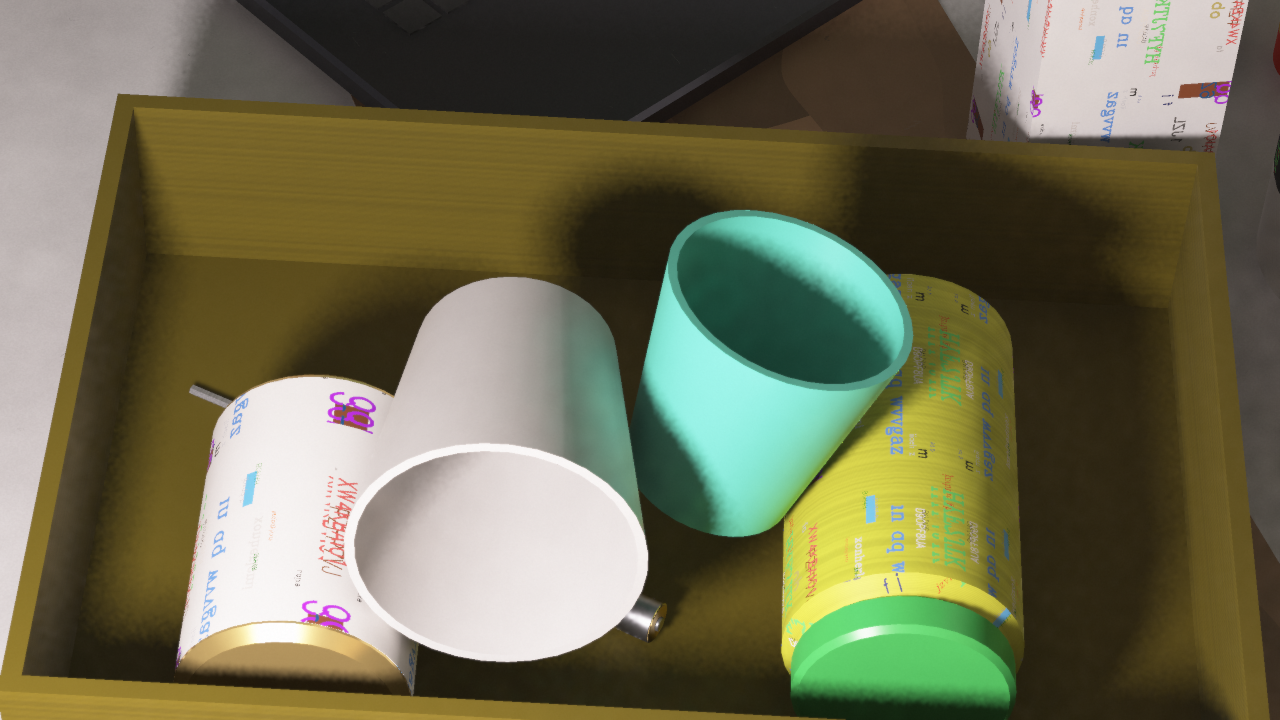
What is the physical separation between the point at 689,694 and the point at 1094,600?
142 millimetres

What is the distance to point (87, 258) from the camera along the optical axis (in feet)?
3.939

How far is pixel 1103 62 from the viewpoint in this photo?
4.067ft

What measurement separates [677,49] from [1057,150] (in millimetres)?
183

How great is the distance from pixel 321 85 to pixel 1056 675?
1.240ft

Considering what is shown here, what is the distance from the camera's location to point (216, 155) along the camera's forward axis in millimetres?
1266

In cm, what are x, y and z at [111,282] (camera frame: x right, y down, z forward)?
(-17.8, -2.6, 122.1)

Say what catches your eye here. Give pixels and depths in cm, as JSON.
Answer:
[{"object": "jar", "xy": [915, 535], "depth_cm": 112.6}]

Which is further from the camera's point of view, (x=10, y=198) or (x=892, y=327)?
(x=10, y=198)

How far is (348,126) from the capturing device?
1.253 m

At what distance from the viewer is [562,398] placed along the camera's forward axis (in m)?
1.092

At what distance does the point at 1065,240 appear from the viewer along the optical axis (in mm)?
1280

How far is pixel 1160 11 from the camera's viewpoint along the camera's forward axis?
1226 mm

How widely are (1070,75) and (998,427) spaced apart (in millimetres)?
139

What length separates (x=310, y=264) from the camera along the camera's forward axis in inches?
51.28

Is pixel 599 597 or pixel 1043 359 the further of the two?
pixel 1043 359

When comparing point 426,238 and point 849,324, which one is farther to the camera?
point 426,238

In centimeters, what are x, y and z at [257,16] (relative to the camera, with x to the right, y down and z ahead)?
(-14.7, -13.2, 139.1)
